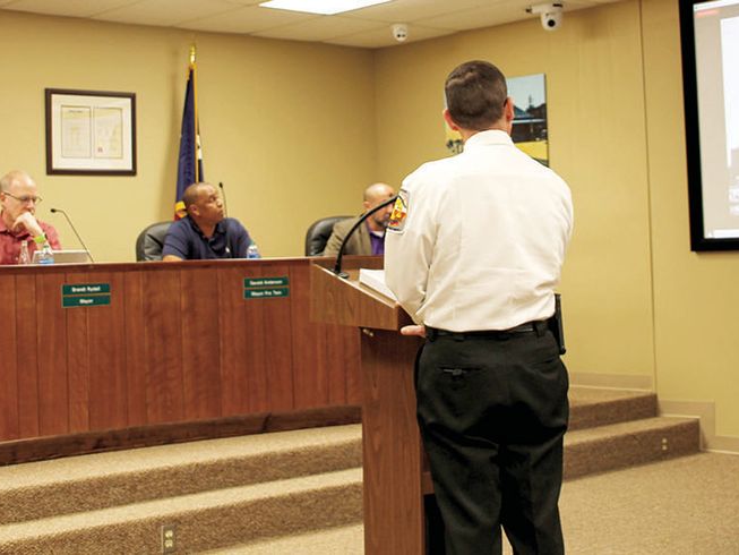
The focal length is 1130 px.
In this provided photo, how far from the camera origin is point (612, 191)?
23.5 ft

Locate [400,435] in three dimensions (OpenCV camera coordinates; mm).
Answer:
(82, 424, 3034)

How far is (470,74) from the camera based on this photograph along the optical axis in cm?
271

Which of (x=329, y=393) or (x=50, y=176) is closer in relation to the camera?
(x=329, y=393)

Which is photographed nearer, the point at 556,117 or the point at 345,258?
the point at 345,258

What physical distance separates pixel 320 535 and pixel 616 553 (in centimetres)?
127

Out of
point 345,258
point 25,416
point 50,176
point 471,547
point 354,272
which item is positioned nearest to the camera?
point 471,547

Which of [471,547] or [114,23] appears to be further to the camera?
[114,23]

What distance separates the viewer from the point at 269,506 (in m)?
4.86

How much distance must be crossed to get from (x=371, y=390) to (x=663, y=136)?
4.34 m

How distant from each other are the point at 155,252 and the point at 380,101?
2.74 m

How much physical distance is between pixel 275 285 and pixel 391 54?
11.6 ft

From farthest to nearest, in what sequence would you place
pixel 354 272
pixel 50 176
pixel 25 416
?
pixel 50 176, pixel 25 416, pixel 354 272

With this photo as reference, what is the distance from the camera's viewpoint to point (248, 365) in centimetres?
548

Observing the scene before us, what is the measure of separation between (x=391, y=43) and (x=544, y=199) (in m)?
5.97

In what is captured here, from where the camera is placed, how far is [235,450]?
5.19m

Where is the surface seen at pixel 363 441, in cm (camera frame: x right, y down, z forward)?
(-2, 45, 314)

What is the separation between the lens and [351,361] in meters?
5.80

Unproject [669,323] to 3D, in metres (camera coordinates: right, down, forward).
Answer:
(1.84, 0.28, 6.92)

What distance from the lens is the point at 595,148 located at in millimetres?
7246

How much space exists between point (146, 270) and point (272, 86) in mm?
3260

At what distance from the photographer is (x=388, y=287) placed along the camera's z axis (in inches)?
110

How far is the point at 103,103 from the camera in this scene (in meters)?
7.38
